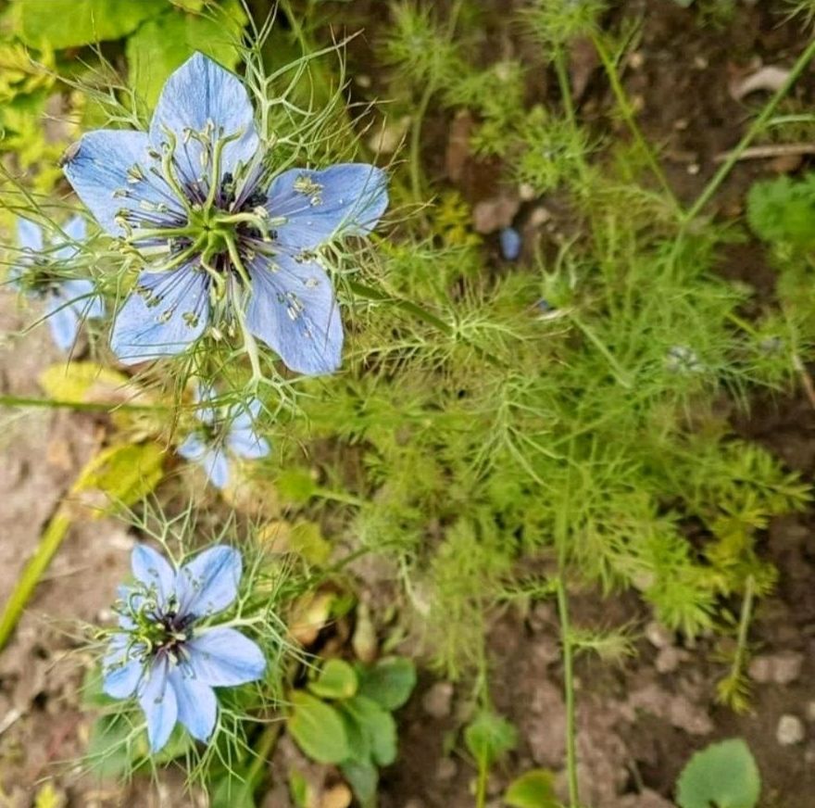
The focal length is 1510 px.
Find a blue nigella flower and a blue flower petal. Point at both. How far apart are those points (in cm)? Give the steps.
Blue nigella flower: pixel (221, 226), depth ≈ 20.6 cm
Blue flower petal: pixel (203, 110), depth ≈ 21.0 cm
Offset across the image ≈ 1.7 cm
Depth offset = 21.0 - 20.6 = 0.4 cm
Total distance = √(offset across the image² + depth offset²) = √(1.7² + 0.4²) = 1.7 cm
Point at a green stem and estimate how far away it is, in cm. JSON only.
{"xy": [631, 116], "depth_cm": 30.2}
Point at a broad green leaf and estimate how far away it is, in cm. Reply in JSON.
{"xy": [119, 476], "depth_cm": 30.7}
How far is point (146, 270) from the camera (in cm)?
20.7
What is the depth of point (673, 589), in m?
0.285
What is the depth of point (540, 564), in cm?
30.2
